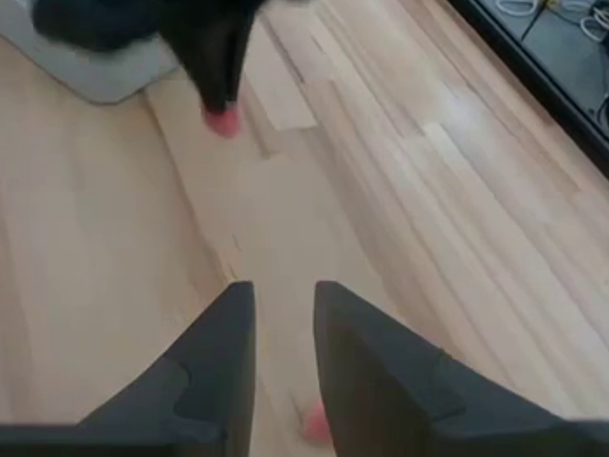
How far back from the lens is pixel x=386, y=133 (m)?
0.507 m.
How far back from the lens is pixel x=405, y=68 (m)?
0.571 m.
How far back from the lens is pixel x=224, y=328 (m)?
0.083 m.
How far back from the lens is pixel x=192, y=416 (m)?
0.059 m.
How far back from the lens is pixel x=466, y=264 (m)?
0.448 m.
